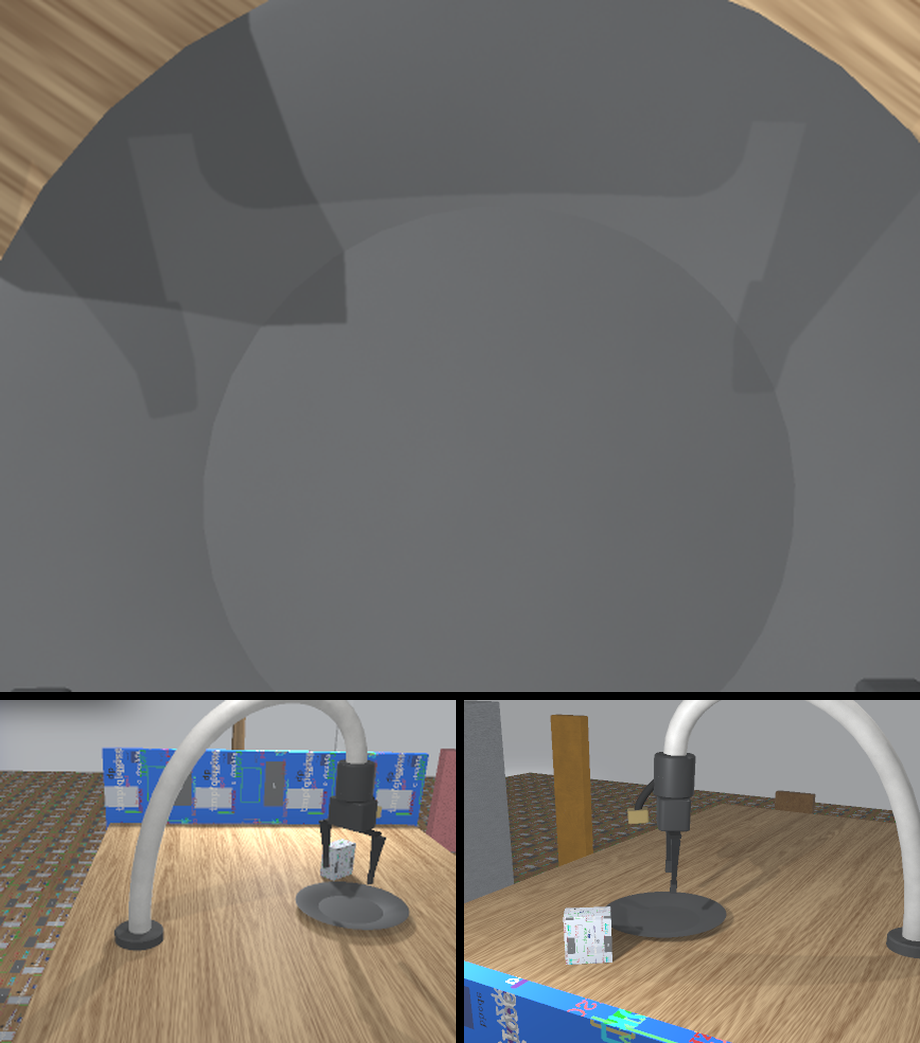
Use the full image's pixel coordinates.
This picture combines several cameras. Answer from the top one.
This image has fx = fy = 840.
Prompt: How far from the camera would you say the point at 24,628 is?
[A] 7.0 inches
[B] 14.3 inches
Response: A

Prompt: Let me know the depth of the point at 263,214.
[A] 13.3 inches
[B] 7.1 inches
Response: B

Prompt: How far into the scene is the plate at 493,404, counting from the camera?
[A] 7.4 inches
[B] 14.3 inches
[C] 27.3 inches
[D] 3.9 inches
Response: A

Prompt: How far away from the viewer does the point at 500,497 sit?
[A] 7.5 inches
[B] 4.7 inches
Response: A

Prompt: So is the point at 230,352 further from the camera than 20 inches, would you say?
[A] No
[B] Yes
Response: A

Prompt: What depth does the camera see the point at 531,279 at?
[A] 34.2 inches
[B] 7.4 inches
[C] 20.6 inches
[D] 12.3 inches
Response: B

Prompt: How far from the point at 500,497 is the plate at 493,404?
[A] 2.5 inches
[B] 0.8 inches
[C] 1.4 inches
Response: B

